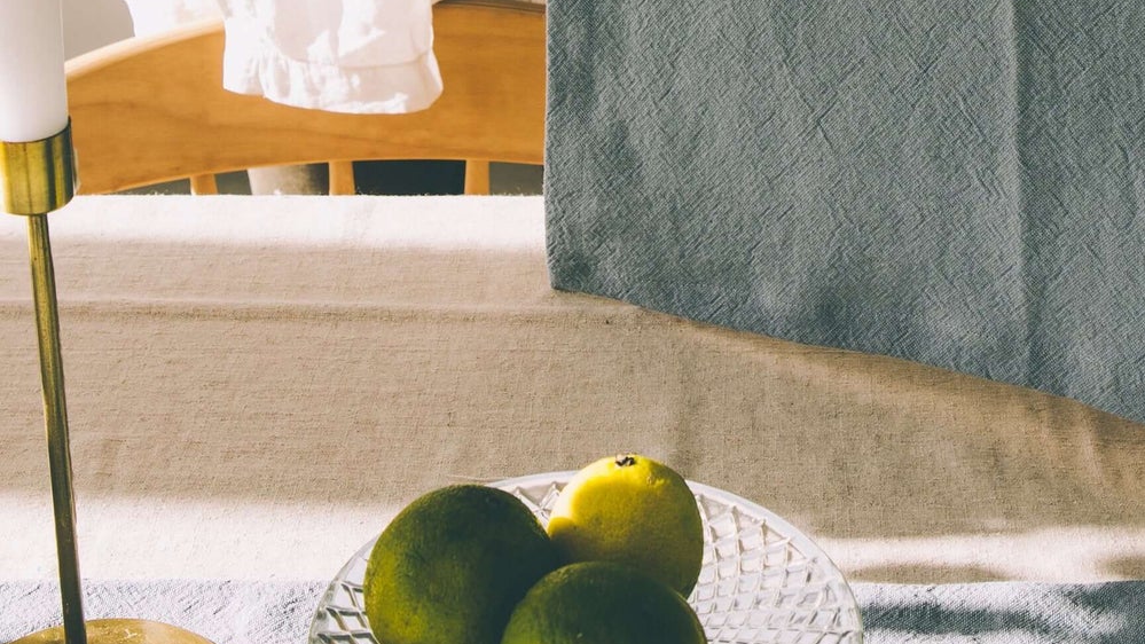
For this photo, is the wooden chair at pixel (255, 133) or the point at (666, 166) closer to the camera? point at (666, 166)
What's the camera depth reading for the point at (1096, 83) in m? 1.27
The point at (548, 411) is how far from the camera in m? 1.28
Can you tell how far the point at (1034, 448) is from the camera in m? 1.27
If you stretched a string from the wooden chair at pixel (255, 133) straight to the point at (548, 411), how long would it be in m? 0.36
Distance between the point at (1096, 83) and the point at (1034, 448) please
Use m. 0.16
